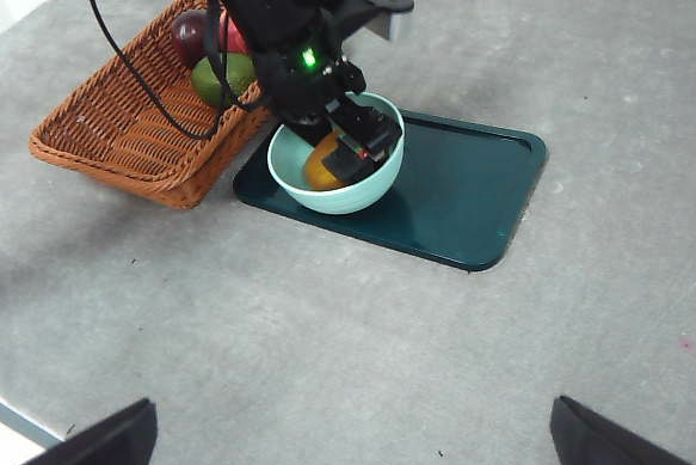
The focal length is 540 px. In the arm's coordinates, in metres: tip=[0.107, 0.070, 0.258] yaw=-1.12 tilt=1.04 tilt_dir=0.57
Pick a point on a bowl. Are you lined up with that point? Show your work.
Bowl: at (356, 193)
Going straight down, the gripper lands: below the picture
Error right in the picture ≈ -0.035 m
Error up in the picture ≈ 0.275 m
Picture right, in the arm's axes = (cos(yaw), sin(yaw)) = (cos(-1.12), sin(-1.12)) = (0.436, -0.900)
Picture up, in the arm's axes = (-sin(yaw), cos(yaw)) = (0.900, 0.436)
Move = error right × picture right + error up × picture up = -0.035 × (0.436, -0.900) + 0.275 × (0.900, 0.436) = (0.232, 0.151) m
Goal = tip + move = (0.107, 0.070) + (0.232, 0.151) = (0.339, 0.221) m
Length of the move = √(0.232² + 0.151²) = 0.277 m
Lined up (within 0.02 m)? 0.277 ≥ 0.02, so no
